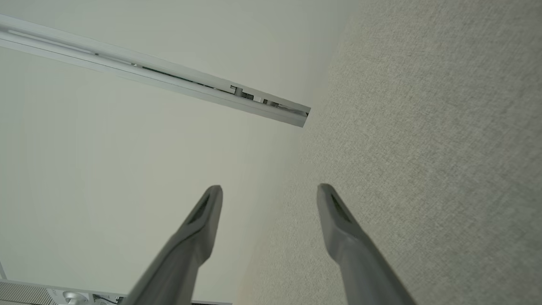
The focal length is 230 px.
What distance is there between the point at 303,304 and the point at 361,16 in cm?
36.8

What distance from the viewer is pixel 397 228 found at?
165 millimetres

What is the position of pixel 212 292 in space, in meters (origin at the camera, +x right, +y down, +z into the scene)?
(-0.282, 0.667, 1.057)

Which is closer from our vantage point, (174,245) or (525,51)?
(174,245)

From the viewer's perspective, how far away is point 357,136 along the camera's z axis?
24.1cm

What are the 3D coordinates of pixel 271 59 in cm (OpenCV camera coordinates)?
(0.1, -25.3, 65.6)

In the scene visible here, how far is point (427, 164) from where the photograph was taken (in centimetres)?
15.8

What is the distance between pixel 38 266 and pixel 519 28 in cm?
138.8

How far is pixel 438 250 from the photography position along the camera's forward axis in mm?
135

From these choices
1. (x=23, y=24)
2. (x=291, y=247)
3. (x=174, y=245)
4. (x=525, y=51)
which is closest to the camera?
(x=174, y=245)

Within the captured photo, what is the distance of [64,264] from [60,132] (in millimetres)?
576

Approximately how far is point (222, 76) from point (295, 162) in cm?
38.5

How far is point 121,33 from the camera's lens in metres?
0.59

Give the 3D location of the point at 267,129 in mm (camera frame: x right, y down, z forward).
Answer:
(-12, -71, 743)

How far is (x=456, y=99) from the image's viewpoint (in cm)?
15.2

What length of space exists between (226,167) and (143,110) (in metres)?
0.29

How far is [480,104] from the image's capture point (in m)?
0.14

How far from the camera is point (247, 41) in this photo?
0.63 m

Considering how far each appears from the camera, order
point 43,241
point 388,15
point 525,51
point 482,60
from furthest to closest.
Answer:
point 43,241, point 388,15, point 482,60, point 525,51

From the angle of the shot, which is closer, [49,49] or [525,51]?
[525,51]

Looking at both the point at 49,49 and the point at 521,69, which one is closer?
the point at 521,69

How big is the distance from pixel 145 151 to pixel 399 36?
0.72 metres

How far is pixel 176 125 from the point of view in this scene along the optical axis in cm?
70.2
